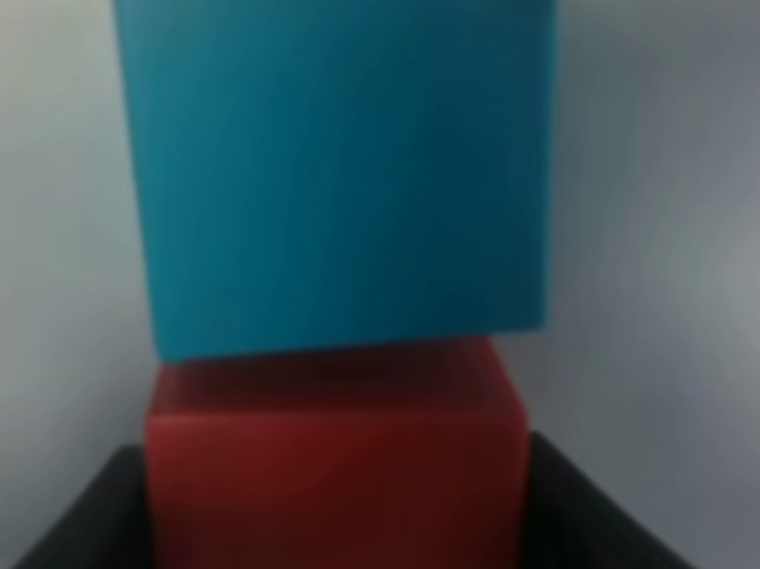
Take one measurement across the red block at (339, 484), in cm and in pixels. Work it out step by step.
True size: about 4.2 cm
Edge pixels: (149, 484), (524, 484)
Apparent size = 524 - 149 = 375 px
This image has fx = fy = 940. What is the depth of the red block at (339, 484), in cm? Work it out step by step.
Depth = focal length * true size / apparent size = 940 * 4.2 / 375 = 10.5 cm
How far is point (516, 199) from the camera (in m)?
0.096
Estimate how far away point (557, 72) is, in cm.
12.9
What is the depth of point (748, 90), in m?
0.133
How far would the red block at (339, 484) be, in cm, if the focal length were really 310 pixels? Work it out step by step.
Depth = focal length * true size / apparent size = 310 * 4.2 / 375 = 3.5 cm
